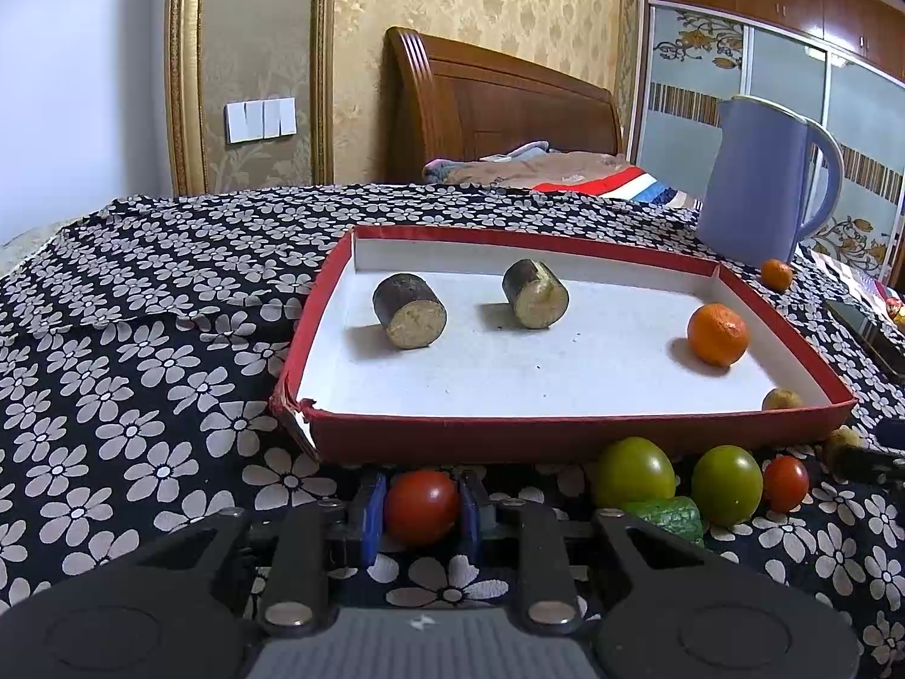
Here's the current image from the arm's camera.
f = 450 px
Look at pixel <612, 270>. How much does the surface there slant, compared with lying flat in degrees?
80
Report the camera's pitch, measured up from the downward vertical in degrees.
59
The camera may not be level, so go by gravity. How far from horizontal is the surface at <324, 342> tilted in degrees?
69
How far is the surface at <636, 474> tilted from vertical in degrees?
60
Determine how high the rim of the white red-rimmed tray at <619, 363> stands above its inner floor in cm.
3
